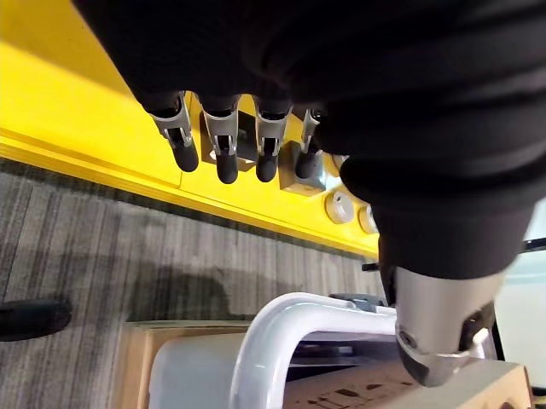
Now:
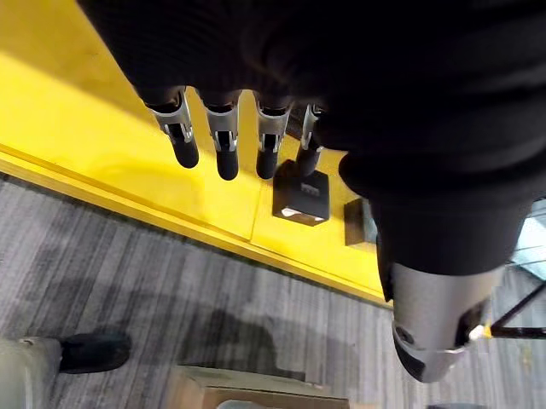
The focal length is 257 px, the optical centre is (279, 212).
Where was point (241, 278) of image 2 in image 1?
[185, 233]
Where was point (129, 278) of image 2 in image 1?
[57, 241]
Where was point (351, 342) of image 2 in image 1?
[298, 284]
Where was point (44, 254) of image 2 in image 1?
out of view
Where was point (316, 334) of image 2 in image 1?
[265, 280]
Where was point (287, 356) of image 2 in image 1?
[239, 302]
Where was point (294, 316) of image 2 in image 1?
[244, 265]
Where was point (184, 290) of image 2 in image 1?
[123, 249]
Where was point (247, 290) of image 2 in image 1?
[194, 245]
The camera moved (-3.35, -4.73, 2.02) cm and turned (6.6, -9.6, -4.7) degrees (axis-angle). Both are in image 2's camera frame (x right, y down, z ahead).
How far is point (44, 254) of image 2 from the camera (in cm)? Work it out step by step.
In image 1: out of view, so can't triangulate
Depth ≈ 45.1 cm
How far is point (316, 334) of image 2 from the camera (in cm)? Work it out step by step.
In image 1: (265, 280)
Lens distortion: small
Corrected for the turn = (265, 280) rotated by (-6.6, 9.6, 4.7) degrees = (301, 313)
Parallax in y = 313 - 334 = -21 px
Pixels from centre = 313 - 212 = 101 px
Depth = (focal length · move down - pixels from centre · move ahead) / parallax = (257 · (-4.73) - 101 · 2.02) / (-21) = (-1215.61 - 204.02) / (-21) = -1419.63 / (-21) = 67.6 cm
